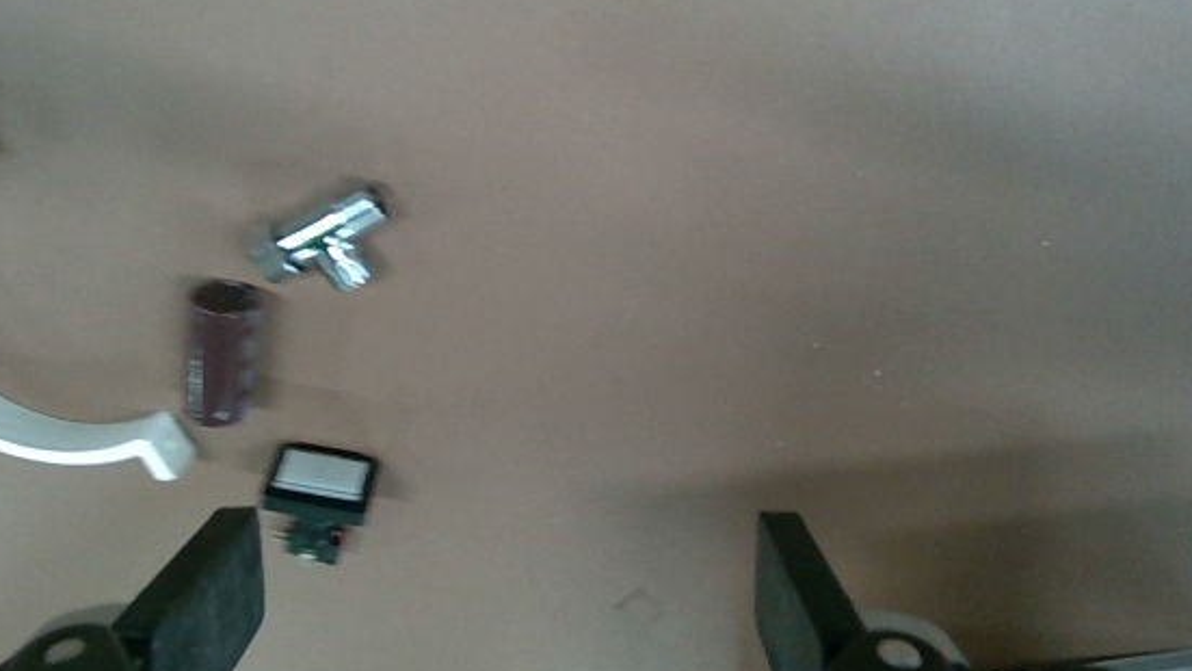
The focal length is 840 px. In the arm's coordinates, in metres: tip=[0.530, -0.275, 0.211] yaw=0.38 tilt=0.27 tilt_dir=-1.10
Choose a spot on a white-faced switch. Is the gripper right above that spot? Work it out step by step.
White-faced switch: pixel (321, 481)
Spot straight below the gripper: (522, 206)
Gap right in the image ≈ -0.100 m
Gap up in the image ≈ -0.128 m
Image right, in the arm's axes = (cos(yaw), sin(yaw)) = (cos(0.38), sin(0.38)) = (0.929, 0.371)
Image up, in the arm's axes = (-sin(yaw), cos(yaw)) = (-0.371, 0.929)
Move = gap right × image right + gap up × image up = -0.100 × (0.929, 0.371) + (-0.128) × (-0.371, 0.929) = (-0.045, -0.156) m
Goal = tip + move = (0.530, -0.275) + (-0.045, -0.156) = (0.485, -0.431) m
Distance to move = √((-0.045)² + (-0.156)²) = 0.162 m
Lined up (within 0.02 m)? 0.162 ≥ 0.02, so no
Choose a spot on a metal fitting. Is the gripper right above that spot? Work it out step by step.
Metal fitting: pixel (325, 234)
Spot straight below the gripper: (522, 206)
Gap right in the image ≈ -0.083 m
Gap up in the image ≈ -0.005 m
Image right, in the arm's axes = (cos(yaw), sin(yaw)) = (cos(0.38), sin(0.38)) = (0.929, 0.371)
Image up, in the arm's axes = (-sin(yaw), cos(yaw)) = (-0.371, 0.929)
Move = gap right × image right + gap up × image up = -0.083 × (0.929, 0.371) + (-0.005) × (-0.371, 0.929) = (-0.075, -0.035) m
Goal = tip + move = (0.530, -0.275) + (-0.075, -0.035) = (0.455, -0.310) m
Distance to move = √((-0.075)² + (-0.035)²) = 0.083 m
Lined up (within 0.02 m)? 0.083 ≥ 0.02, so no
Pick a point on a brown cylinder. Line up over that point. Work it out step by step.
Brown cylinder: pixel (228, 353)
Spot straight below the gripper: (522, 206)
Gap right in the image ≈ -0.132 m
Gap up in the image ≈ -0.057 m
Image right, in the arm's axes = (cos(yaw), sin(yaw)) = (cos(0.38), sin(0.38)) = (0.929, 0.371)
Image up, in the arm's axes = (-sin(yaw), cos(yaw)) = (-0.371, 0.929)
Move = gap right × image right + gap up × image up = -0.132 × (0.929, 0.371) + (-0.057) × (-0.371, 0.929) = (-0.101, -0.102) m
Goal = tip + move = (0.530, -0.275) + (-0.101, -0.102) = (0.429, -0.377) m
Distance to move = √((-0.101)² + (-0.102)²) = 0.144 m
Lined up to begin with (within 0.02 m)? 0.144 ≥ 0.02, so no
